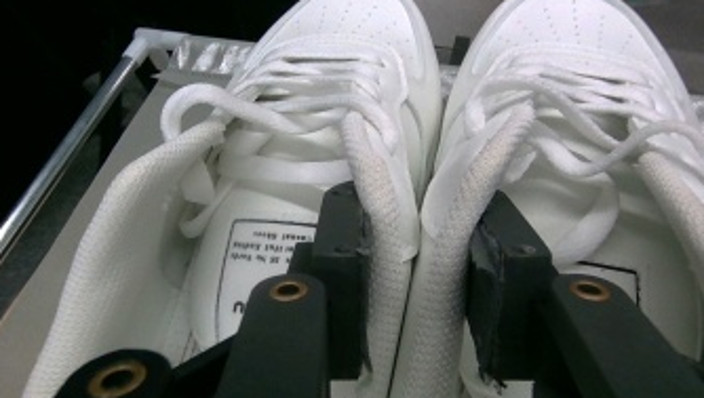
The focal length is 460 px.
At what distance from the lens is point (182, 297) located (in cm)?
13.5

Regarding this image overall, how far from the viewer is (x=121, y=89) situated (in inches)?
10.71

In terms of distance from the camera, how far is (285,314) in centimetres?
6.8

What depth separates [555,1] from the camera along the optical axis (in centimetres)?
18.2

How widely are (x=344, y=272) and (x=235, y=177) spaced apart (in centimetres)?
7.7

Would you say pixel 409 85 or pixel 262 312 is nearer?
pixel 262 312

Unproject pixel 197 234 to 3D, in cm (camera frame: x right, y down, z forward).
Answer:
(-4.7, 1.1, 14.3)

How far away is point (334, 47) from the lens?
163 millimetres

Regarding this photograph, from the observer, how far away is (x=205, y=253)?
13.8 centimetres

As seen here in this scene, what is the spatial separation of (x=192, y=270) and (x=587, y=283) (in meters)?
0.109

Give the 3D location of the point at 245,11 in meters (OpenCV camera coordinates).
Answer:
(-0.302, -0.534, 1.310)

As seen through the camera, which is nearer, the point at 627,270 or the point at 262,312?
the point at 262,312

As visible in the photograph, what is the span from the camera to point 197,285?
133 mm

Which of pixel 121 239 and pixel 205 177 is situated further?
pixel 205 177

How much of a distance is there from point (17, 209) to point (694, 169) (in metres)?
0.274

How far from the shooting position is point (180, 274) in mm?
136

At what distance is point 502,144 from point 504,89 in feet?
0.147
